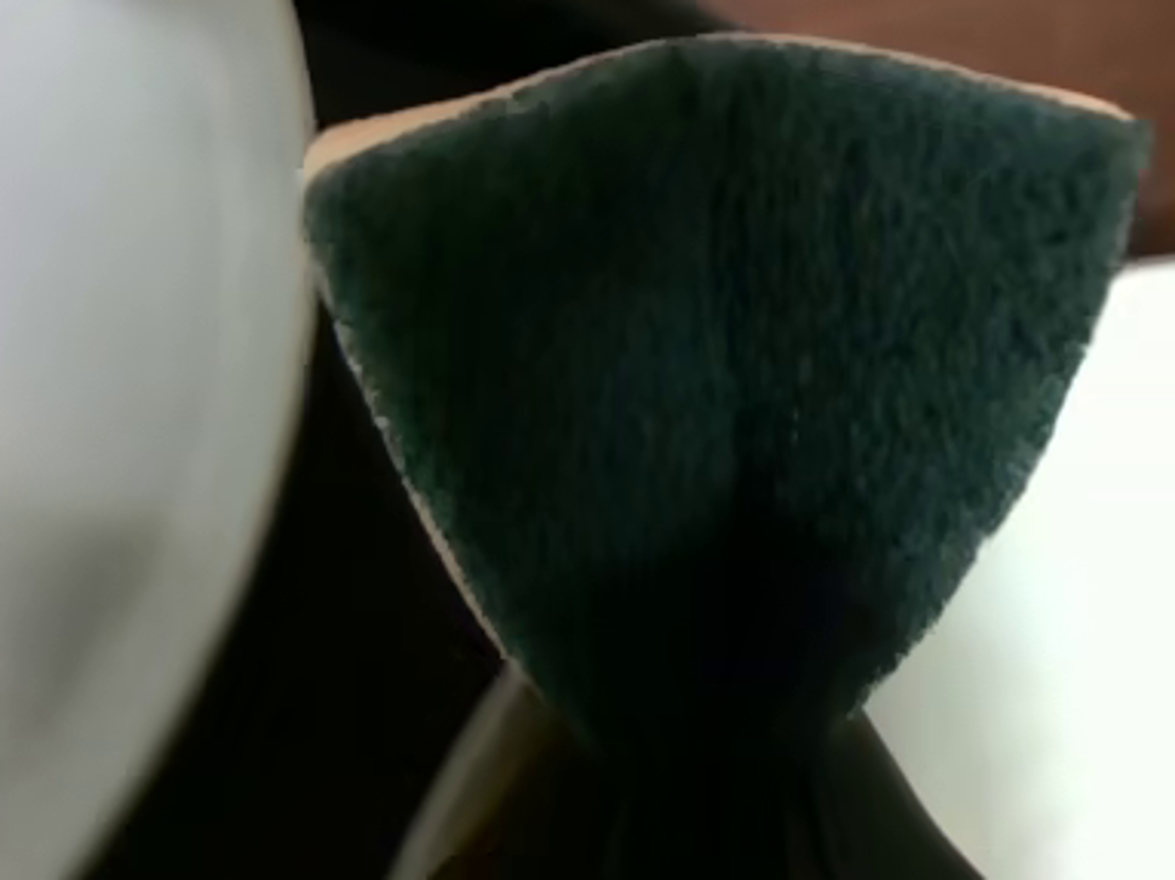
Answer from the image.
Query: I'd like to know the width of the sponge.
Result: 0.048 meters
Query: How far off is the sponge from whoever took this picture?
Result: 0.069 meters
